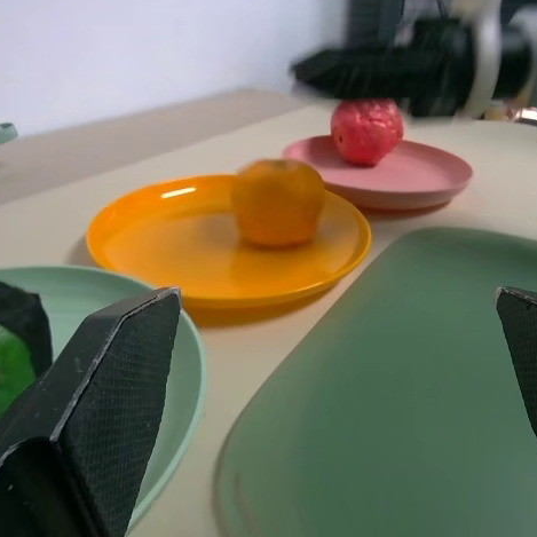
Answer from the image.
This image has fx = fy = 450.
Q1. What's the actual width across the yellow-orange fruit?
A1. 6.5 centimetres

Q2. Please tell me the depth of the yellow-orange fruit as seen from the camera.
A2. 30.9 centimetres

